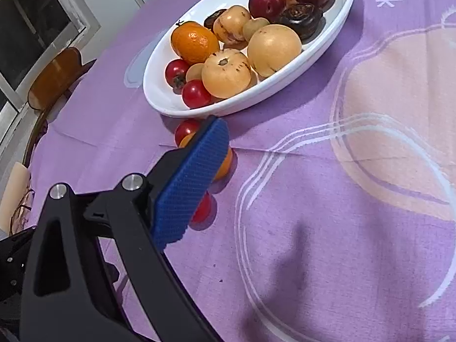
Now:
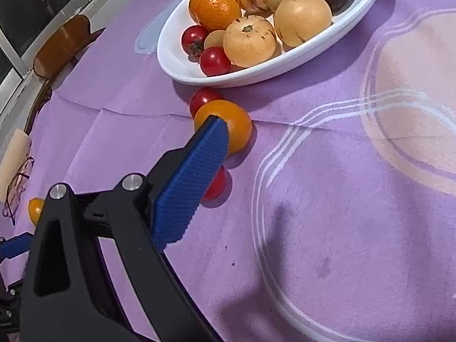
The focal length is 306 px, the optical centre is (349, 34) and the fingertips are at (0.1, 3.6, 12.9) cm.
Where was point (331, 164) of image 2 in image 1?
[304, 187]
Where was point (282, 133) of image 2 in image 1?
[259, 159]
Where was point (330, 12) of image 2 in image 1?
[300, 41]
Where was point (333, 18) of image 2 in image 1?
[303, 46]
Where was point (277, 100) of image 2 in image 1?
[254, 128]
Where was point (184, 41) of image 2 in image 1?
[168, 75]
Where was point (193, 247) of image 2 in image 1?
[186, 265]
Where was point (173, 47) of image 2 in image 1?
[158, 81]
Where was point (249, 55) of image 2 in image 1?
[226, 87]
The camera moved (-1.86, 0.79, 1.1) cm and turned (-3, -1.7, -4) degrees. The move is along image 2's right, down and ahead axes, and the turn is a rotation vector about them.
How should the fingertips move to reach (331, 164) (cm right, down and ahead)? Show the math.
Same point in image 1: (304, 187)
Lens distortion: too large to triangulate
Depth by eye ≈ 16.5 cm
Right of the camera ≈ -1.1 cm
Down from the camera ≈ 7.5 cm
Offset = (right, down, depth) - fingertips = (-1.1, 7.5, 16.5) - (0.1, 3.6, 12.9) = (-1.2, 3.9, 3.6) cm
Is that point where the fingertips would close? no
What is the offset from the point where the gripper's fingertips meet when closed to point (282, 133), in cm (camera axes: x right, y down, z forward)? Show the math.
Same point in image 1: (259, 159)
Lens distortion: too large to triangulate
Depth by eye ≈ 19.3 cm
Right of the camera ≈ -4.5 cm
Down from the camera ≈ 6.6 cm
Offset = (right, down, depth) - fingertips = (-4.5, 6.6, 19.3) - (0.1, 3.6, 12.9) = (-4.6, 3.0, 6.4) cm
Is that point where the fingertips would close? no
